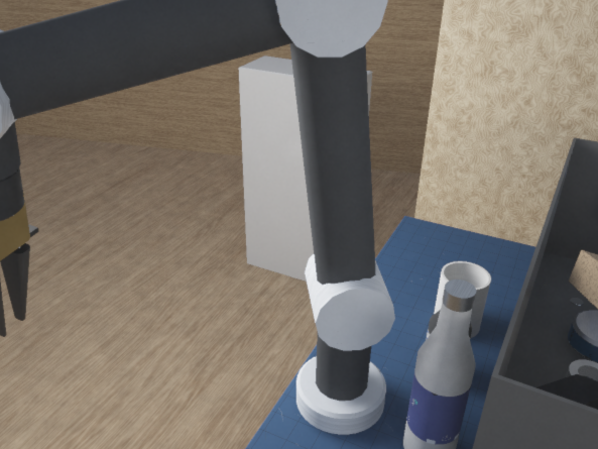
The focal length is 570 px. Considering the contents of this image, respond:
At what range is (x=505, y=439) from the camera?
19.23 inches

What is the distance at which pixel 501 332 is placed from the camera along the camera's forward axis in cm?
84.2

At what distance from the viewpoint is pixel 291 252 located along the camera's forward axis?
7.683 feet

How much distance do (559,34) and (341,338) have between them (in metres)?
0.721

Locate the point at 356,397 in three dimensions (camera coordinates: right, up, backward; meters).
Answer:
(0.070, -0.208, -0.683)

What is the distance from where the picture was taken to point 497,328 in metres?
0.850

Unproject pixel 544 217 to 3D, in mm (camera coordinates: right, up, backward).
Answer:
(497, 14, -1155)

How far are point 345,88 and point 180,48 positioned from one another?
0.457 ft

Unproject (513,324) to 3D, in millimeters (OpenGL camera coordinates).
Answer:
(198, -92, -522)

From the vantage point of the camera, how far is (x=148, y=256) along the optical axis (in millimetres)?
2529

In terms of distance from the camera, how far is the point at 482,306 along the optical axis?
2.650ft

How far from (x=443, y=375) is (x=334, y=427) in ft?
0.549

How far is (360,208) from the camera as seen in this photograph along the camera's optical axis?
1.807ft

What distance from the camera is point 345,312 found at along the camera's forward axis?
592 mm

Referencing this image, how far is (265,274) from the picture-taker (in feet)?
7.943
